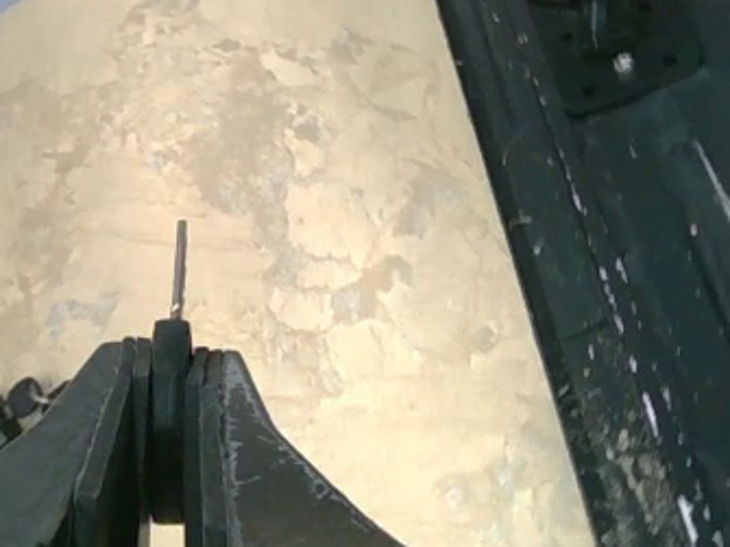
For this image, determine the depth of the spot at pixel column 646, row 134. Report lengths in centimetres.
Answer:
The camera is 47.8 cm from the spot at pixel column 646, row 134.
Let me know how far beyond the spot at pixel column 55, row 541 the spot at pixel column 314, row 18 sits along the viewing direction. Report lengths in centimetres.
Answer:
About 54.7 cm further away.
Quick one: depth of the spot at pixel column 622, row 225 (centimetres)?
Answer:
The depth is 46.4 cm.
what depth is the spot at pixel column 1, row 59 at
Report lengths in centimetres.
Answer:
That's 74.8 cm.
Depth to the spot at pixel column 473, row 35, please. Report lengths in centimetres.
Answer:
I'd estimate 55.9 cm.
